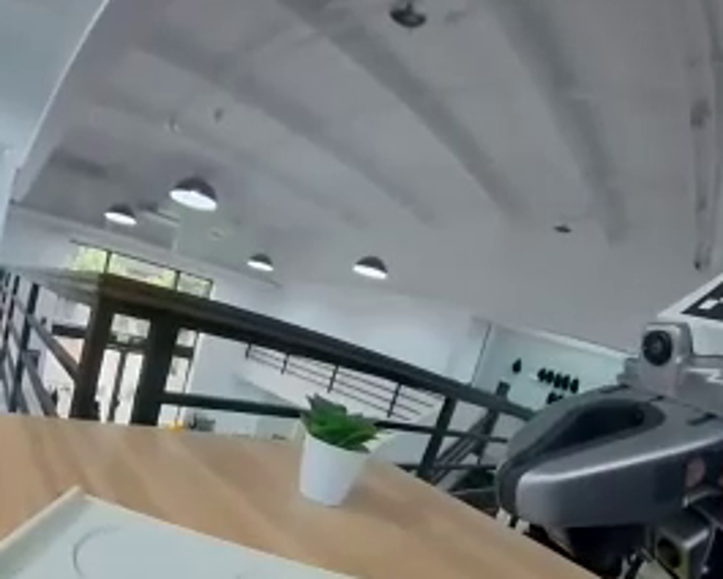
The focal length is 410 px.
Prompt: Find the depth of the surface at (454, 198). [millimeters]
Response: 6977 millimeters

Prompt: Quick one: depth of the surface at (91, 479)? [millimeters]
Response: 390 millimeters

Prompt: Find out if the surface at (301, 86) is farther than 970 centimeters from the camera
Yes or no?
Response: No

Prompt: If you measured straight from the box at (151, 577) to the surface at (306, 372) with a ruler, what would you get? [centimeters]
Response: 682.4 centimeters

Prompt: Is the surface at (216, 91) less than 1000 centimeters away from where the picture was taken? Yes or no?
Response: Yes

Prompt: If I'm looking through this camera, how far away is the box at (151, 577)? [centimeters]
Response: 17.8 centimeters

